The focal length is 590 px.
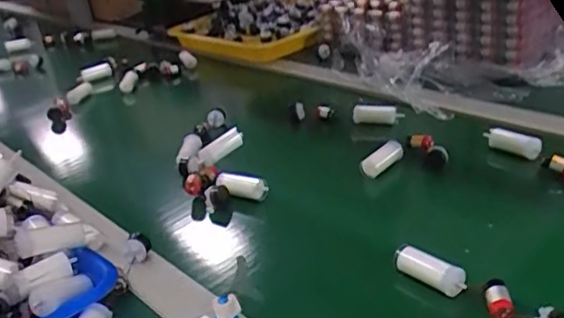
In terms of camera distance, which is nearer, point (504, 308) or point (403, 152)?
point (504, 308)

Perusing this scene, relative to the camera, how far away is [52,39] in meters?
1.28

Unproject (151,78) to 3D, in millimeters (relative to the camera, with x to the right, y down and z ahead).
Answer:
(-227, -140, 1030)

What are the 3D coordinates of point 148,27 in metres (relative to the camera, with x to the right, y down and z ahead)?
(-0.279, -0.276, 1.243)

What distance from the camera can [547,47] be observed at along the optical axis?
77.9 cm

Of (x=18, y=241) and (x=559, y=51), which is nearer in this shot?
(x=18, y=241)

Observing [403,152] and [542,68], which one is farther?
[542,68]

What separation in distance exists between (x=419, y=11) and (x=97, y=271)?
0.60 meters

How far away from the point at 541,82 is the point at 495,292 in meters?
0.44

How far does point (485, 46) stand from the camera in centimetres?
77.6

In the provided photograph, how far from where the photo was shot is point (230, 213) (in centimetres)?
58.6

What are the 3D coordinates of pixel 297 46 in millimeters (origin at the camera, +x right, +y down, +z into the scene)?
(27, -200, 1049)

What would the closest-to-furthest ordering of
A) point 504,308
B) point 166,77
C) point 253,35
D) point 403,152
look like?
point 504,308 → point 403,152 → point 166,77 → point 253,35

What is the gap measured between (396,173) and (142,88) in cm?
52.4

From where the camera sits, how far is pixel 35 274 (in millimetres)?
428

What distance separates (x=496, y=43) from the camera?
2.503ft

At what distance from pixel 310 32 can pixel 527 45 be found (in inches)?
15.59

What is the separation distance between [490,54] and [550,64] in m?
0.08

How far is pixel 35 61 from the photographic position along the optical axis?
1.11 m

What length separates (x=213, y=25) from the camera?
1.21 meters

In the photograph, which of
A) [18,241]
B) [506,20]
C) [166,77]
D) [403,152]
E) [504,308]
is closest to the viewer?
[504,308]

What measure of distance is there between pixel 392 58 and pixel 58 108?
47.6 centimetres

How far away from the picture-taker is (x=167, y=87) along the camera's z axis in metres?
1.05
